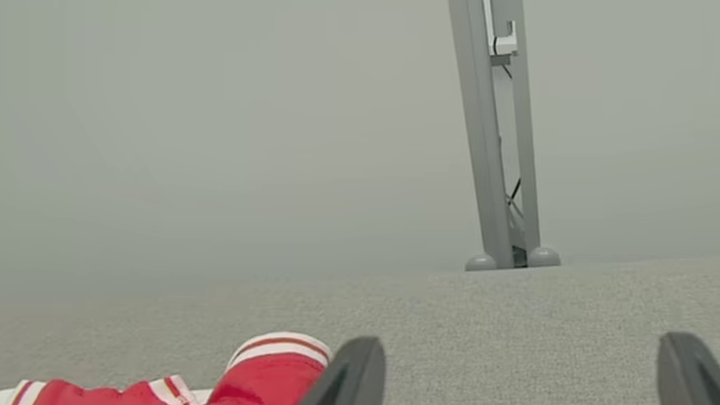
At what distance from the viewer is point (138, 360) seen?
0.481 meters

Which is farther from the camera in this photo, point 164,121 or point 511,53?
point 164,121

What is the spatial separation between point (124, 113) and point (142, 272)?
0.664ft

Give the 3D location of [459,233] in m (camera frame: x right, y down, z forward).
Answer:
(0.117, 0.037, 0.824)

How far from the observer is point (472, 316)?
1.481 feet

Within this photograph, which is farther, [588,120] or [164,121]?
[164,121]

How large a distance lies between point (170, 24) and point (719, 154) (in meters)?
0.607

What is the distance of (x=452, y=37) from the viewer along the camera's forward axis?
74.0cm

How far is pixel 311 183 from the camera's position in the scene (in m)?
0.837

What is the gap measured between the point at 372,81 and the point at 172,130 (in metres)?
0.237

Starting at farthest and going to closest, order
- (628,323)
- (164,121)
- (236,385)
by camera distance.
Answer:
1. (164,121)
2. (628,323)
3. (236,385)

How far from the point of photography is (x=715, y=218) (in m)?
0.740

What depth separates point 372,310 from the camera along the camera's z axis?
19.23 inches

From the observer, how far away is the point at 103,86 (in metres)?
0.843

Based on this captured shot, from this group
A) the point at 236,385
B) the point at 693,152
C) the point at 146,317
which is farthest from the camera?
the point at 693,152

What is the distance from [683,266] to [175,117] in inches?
23.12

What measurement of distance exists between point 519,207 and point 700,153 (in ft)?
0.711

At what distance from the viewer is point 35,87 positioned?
86.1 cm

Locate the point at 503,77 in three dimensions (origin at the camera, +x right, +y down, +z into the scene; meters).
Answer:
(0.155, -0.136, 0.753)

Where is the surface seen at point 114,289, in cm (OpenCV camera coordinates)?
(-30.7, 11.6, 94.7)

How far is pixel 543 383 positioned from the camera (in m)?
0.361

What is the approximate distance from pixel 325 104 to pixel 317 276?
0.218 meters
